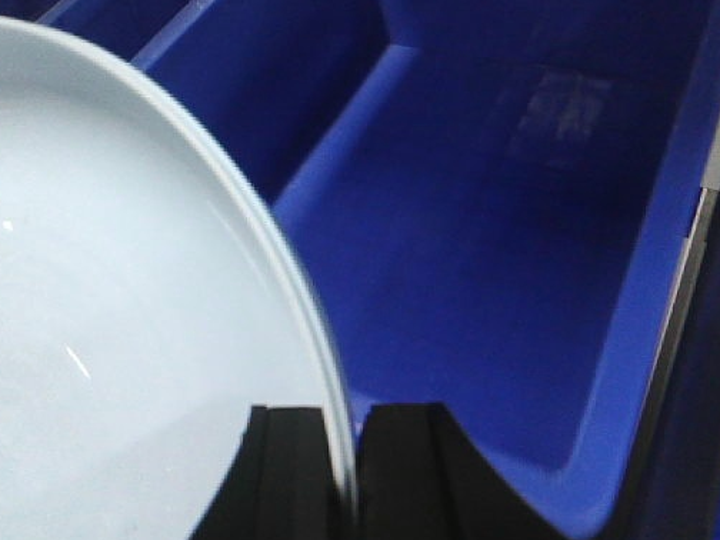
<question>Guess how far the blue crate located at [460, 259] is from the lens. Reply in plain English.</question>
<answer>Around 53.0 cm.</answer>
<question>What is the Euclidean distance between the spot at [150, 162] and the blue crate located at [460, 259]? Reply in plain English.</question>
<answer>My estimate is 41.4 cm.</answer>
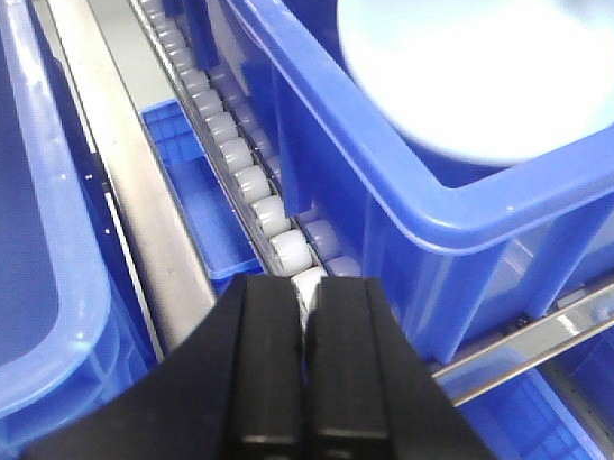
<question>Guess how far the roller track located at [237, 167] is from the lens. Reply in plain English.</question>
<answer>Around 45.7 cm.</answer>
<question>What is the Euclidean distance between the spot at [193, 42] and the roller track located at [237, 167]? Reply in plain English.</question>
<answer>My estimate is 13.4 cm.</answer>
